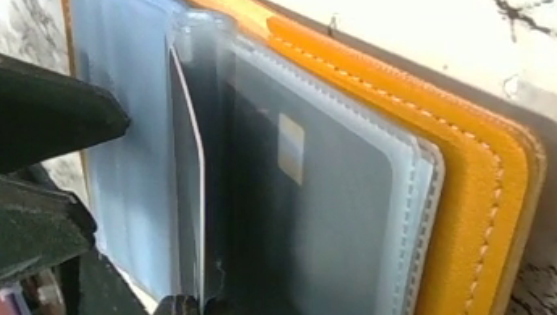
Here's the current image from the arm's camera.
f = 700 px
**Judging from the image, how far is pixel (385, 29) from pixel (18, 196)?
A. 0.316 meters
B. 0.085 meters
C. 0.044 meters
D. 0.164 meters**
B. 0.085 meters

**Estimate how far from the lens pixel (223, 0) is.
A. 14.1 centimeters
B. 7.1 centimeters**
A. 14.1 centimeters

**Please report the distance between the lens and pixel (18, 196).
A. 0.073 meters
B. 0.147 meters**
B. 0.147 meters

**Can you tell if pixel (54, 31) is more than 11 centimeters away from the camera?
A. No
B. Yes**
B. Yes

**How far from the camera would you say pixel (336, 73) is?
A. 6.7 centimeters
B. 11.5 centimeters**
B. 11.5 centimeters

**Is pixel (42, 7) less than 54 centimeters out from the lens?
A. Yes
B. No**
A. Yes

